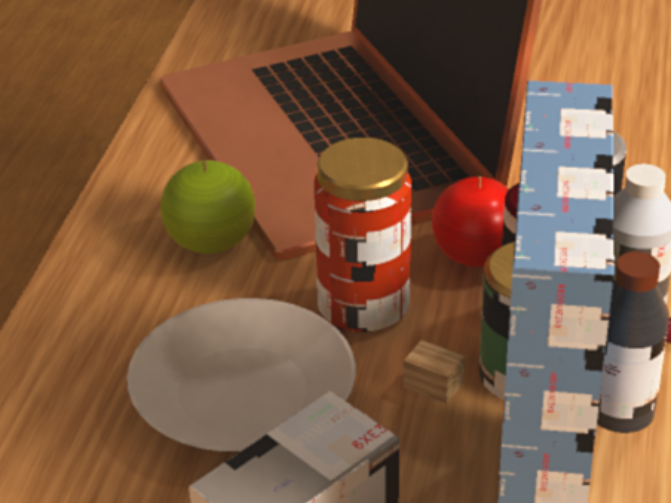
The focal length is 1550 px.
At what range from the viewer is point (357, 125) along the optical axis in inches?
58.73

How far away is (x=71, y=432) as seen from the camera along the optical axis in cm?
118.2

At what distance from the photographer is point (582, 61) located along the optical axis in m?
1.602

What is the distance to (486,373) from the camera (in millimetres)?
1199

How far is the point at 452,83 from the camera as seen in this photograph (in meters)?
1.451

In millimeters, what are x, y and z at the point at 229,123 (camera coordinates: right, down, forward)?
(-103, -124, 1500)

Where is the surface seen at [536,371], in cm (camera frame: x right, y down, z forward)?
(11.3, 6.8, 87.9)

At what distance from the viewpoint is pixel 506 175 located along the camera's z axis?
1.395m

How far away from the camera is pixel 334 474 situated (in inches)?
40.95

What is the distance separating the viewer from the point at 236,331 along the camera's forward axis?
4.123ft

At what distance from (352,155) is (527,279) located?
0.393 meters

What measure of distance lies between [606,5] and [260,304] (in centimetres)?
63.9

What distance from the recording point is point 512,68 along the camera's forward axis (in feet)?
4.409

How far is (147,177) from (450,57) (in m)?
0.304

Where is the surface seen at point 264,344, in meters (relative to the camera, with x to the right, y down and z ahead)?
(-0.057, 0.075, 1.250)
